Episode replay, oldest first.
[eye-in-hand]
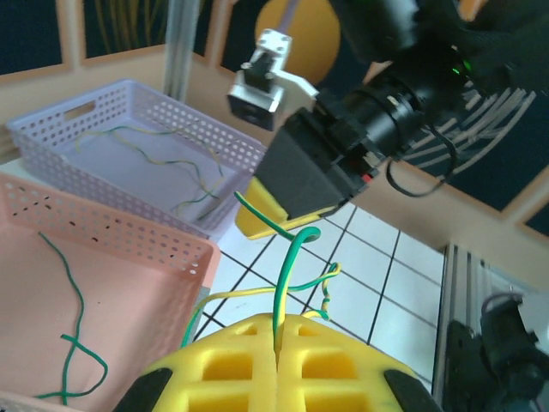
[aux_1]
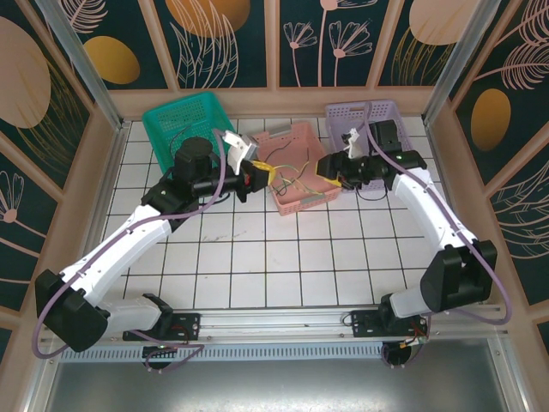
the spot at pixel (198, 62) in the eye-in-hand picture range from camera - 78.1cm
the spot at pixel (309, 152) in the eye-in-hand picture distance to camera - 20.8cm
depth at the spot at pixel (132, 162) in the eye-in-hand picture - 59.5cm
